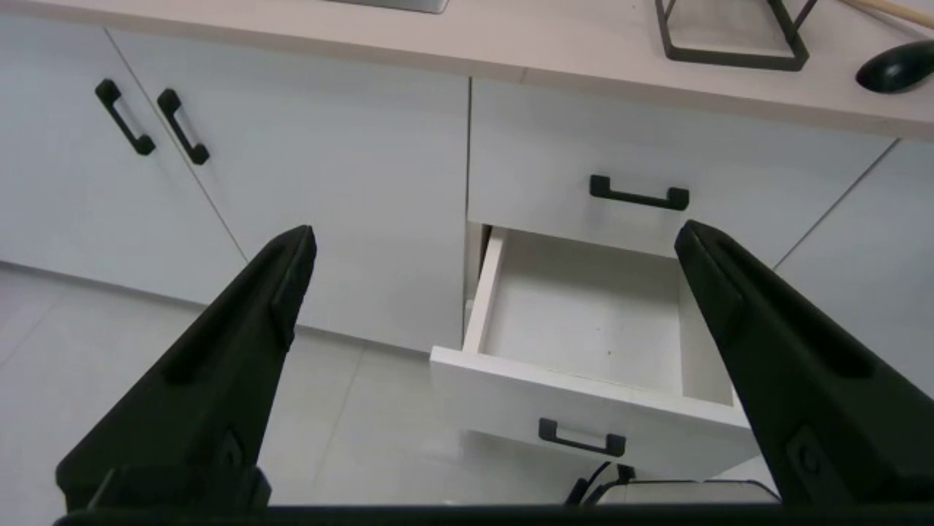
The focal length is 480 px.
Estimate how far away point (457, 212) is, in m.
0.594
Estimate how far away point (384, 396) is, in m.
0.985
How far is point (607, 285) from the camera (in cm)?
75.2
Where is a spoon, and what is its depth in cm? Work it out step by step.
Pixel: (898, 66)
Endpoints: (890, 48), (905, 91)
Size in the image = sqrt((905 - 890)**2 + (91 - 48)**2) = 46 px
True size ~ 3.7 cm
Distance from the camera = focal length * true size / size in the image = 480 * 3.7 / 46 = 38.6 cm
